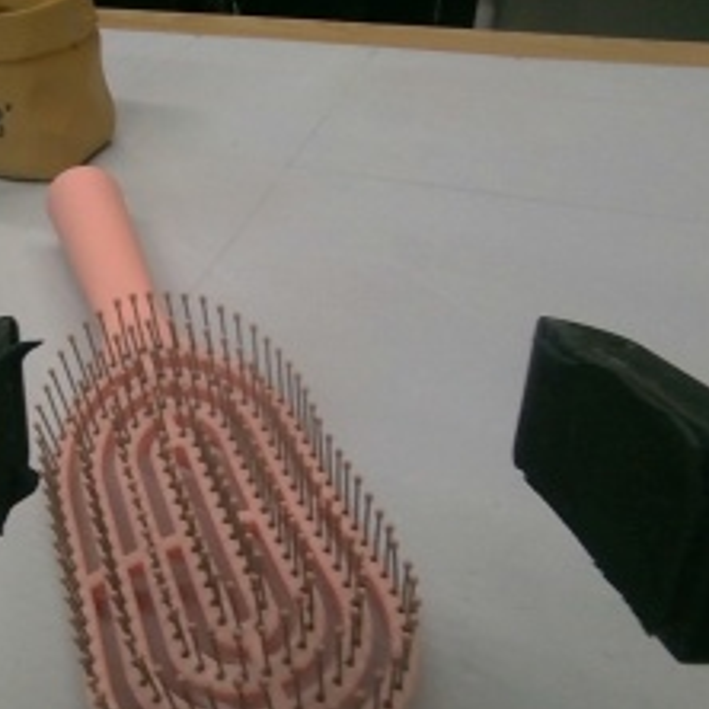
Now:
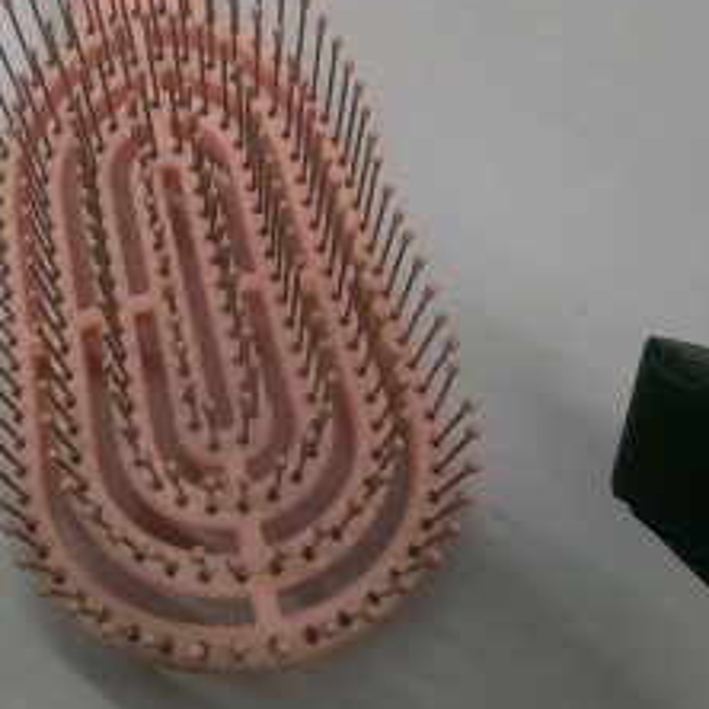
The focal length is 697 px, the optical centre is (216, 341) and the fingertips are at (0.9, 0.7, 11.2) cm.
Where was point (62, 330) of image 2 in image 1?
[114, 569]
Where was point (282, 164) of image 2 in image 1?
[256, 434]
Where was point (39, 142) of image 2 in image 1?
[85, 441]
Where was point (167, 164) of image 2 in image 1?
[176, 444]
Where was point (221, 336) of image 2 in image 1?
[232, 555]
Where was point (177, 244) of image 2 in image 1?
[191, 497]
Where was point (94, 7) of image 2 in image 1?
[116, 350]
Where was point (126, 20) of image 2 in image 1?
[138, 355]
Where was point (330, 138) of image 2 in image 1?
[286, 412]
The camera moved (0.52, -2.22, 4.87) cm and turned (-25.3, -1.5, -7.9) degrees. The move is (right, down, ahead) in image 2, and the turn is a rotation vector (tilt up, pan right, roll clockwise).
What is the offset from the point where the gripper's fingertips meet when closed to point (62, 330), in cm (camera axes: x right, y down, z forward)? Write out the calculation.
Match in image 1: (114, 569)
Lens distortion: small
With the camera's turn undone = (114, 569) rotated by (25.3, 1.5, 7.9) degrees = (128, 240)
Shift in y = 240 - 330 = -90 px
Pixels from centre = 240 - 341 = -101 px
Depth = (focal length · move down - pixels from centre · move ahead) / shift = (697 · (-2.22) - (-101) · 4.87) / (-90) = (-1547.34 - (-491.87)) / (-90) = -1055.47 / (-90) = 11.7 cm
Right of the camera = (x - centre x) · depth / focal length = (62 - 216) · 11.7 / 697 = -2.6 cm
Down from the camera = (y - centre y) · depth / focal length = (330 - 341) · 11.7 / 697 = -0.2 cm
From the fingertips = (right, down, depth) - fingertips = (-2.6, -0.2, 11.7) - (0.9, 0.7, 11.2) = (-3.5, -0.9, 0.5) cm
Between the fingers? maybe
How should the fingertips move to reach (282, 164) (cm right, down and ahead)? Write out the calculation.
Match in image 1: (256, 434)
Lens distortion: small
With the camera's turn undone = (256, 434) rotated by (25.3, 1.5, 7.9) degrees = (285, 126)
Shift in y = 126 - 164 = -38 px
Pixels from centre = 126 - 341 = -215 px
Depth = (focal length · move down - pixels from centre · move ahead) / shift = (697 · (-2.22) - (-215) · 4.87) / (-38) = (-1547.34 - (-1047.05)) / (-38) = -500.29 / (-38) = 13.2 cm
Right of the camera = (x - centre x) · depth / focal length = (282 - 216) · 13.2 / 697 = 1.2 cm
Down from the camera = (y - centre y) · depth / focal length = (164 - 341) · 13.2 / 697 = -3.4 cm
From the fingertips = (right, down, depth) - fingertips = (1.2, -3.4, 13.2) - (0.9, 0.7, 11.2) = (0.3, -4.1, 2.0) cm
Between the fingers? no
